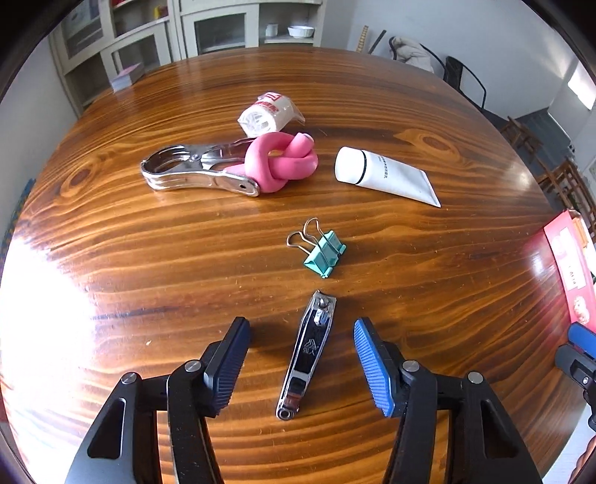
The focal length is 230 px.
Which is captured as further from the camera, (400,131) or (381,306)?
(400,131)

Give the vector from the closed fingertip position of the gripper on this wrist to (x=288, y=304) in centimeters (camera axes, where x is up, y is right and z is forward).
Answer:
(1.0, -0.8, 0.4)

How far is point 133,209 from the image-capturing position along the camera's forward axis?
0.503 feet

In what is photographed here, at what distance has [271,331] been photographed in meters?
0.127

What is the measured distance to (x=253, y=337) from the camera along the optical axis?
125 mm

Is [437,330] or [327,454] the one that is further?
[437,330]

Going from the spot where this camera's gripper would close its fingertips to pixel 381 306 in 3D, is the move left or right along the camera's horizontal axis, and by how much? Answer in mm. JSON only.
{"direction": "right", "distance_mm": 51}

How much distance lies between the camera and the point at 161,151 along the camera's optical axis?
0.157 metres

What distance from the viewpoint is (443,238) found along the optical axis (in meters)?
0.166

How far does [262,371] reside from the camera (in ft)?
0.385

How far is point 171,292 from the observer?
0.130 m

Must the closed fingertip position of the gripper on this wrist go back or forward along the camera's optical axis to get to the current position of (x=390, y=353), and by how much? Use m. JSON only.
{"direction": "back", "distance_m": 0.046}

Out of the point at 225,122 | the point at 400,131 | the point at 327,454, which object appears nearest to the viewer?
the point at 327,454

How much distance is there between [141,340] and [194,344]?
4.0 centimetres

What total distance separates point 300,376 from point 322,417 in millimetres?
31

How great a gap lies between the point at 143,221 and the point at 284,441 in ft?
0.603

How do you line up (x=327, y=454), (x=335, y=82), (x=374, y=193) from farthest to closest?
(x=335, y=82) → (x=374, y=193) → (x=327, y=454)

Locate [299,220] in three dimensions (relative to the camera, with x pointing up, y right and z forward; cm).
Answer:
(2.9, -0.2, 15.9)

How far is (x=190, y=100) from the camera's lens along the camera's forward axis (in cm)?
23.1

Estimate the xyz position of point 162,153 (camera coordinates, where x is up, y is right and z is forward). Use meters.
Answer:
(0.095, -0.121, 0.157)

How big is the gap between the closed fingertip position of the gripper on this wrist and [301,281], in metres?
0.025

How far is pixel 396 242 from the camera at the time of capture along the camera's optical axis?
0.159 m

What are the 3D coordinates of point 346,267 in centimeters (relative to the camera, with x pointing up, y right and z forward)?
(-0.4, 2.9, 14.7)

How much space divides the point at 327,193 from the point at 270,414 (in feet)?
0.516

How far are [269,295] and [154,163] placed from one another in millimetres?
151

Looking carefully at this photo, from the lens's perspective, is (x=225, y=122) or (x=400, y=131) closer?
(x=225, y=122)

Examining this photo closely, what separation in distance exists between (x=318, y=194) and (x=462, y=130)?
324 mm
